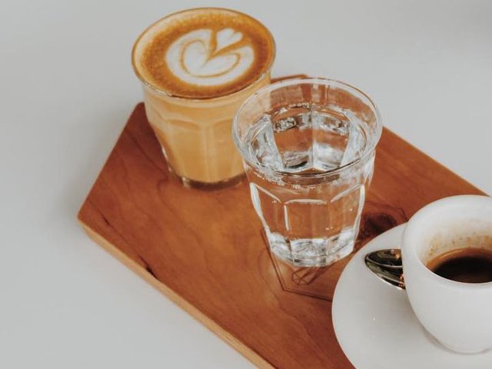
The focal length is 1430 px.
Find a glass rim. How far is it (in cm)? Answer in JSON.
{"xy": [310, 81], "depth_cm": 69.1}
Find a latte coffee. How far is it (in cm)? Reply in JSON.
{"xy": [201, 88], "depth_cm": 69.9}
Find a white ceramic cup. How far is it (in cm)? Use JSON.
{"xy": [480, 300], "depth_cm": 59.5}
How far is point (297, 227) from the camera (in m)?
0.68
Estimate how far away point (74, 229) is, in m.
0.74
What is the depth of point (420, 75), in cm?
83.8
